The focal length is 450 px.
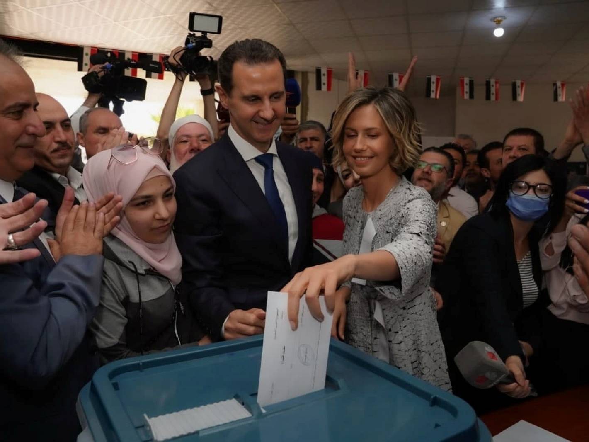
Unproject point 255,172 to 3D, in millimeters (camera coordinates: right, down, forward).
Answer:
(-133, -165, 1548)

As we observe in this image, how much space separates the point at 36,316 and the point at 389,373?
703 millimetres

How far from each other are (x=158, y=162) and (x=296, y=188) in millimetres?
476

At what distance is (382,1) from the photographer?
5188mm

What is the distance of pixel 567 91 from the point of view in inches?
391

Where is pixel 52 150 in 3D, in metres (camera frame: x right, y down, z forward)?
(-1.05, -0.31, 1.96)

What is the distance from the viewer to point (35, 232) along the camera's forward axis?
90cm

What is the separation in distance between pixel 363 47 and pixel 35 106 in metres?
6.63

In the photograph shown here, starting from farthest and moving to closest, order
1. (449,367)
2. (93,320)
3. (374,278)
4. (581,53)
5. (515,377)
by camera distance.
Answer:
(581,53) → (449,367) → (515,377) → (93,320) → (374,278)

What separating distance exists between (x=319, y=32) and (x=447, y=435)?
21.0ft

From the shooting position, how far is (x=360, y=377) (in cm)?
87

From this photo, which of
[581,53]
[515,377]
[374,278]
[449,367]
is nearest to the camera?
[374,278]

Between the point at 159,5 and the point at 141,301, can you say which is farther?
the point at 159,5

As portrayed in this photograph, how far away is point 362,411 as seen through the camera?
758 millimetres

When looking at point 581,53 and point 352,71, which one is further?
point 581,53

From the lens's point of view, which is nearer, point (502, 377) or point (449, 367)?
point (502, 377)

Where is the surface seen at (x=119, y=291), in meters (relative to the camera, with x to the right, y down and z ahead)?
(-0.50, 0.20, 1.30)

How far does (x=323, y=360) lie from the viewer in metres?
0.83

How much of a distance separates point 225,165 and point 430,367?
903 mm

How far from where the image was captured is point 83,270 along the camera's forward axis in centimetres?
106

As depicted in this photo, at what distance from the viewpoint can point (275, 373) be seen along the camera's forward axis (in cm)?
77

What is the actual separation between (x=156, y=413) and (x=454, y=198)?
10.3 ft

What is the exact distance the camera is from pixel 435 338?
4.72 feet
